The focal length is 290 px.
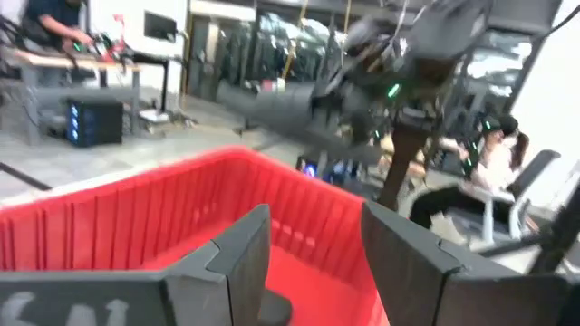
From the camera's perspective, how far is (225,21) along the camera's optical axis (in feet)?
16.789

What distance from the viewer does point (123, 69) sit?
3.352 m

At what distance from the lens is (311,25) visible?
4675 mm

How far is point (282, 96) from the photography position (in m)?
0.394

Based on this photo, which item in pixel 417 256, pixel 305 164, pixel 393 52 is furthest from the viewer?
pixel 305 164

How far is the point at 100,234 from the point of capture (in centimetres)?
43.9

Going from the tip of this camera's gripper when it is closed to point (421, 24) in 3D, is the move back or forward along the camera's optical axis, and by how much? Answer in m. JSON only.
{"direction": "forward", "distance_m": 0.211}

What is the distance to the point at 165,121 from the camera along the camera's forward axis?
4.149 m

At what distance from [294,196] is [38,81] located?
3.254m

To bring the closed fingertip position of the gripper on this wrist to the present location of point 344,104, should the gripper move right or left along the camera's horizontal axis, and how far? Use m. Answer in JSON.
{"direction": "right", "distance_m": 0.058}

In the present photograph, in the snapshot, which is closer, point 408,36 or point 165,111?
point 408,36

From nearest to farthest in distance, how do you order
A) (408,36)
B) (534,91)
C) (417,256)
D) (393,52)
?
(417,256) < (408,36) < (393,52) < (534,91)

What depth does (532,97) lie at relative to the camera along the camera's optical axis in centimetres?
388.4

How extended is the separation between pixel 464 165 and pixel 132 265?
2.082m

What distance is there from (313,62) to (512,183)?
3.531m

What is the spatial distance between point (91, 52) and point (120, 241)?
3676mm

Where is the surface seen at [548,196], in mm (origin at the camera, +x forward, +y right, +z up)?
(3605, 3197, -391)

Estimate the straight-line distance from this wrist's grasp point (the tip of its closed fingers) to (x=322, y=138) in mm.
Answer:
283

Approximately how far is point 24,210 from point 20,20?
3.619 metres

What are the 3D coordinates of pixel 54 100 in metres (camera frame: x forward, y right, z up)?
(2.862, -2.341, 0.648)

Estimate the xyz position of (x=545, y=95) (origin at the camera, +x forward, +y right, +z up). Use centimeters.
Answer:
(379.4, 331.7, 91.8)

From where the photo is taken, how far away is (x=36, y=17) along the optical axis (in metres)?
2.802

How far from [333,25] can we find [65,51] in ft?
11.577

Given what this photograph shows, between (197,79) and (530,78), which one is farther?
(197,79)

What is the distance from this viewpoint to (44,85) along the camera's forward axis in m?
2.782

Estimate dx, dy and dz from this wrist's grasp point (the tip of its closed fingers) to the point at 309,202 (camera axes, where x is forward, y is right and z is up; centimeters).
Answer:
(57.9, 3.1, -6.7)
